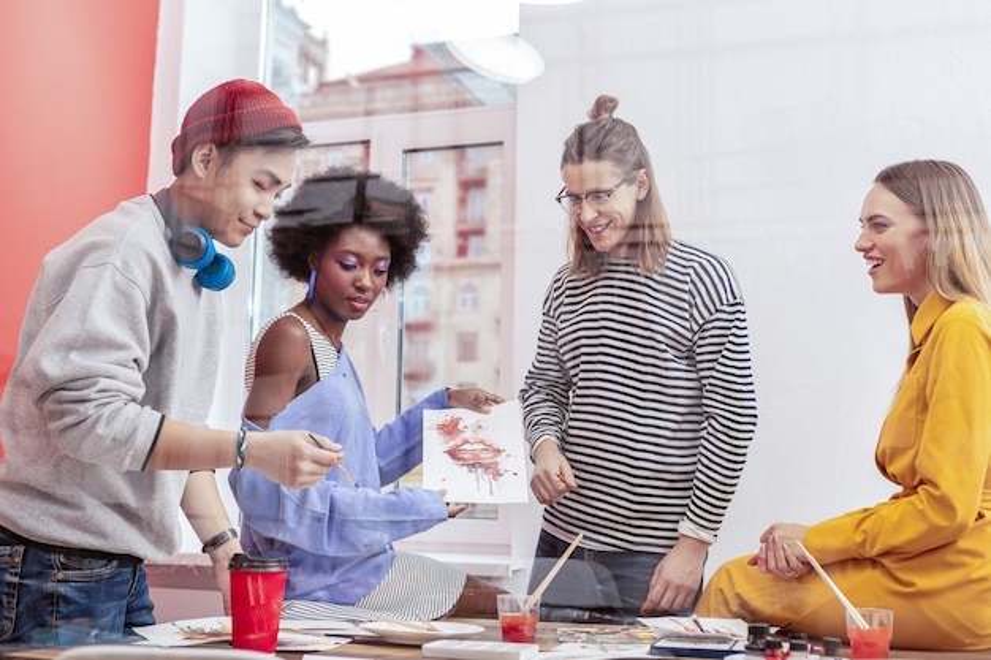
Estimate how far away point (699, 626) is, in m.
1.927
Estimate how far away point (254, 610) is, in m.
1.795
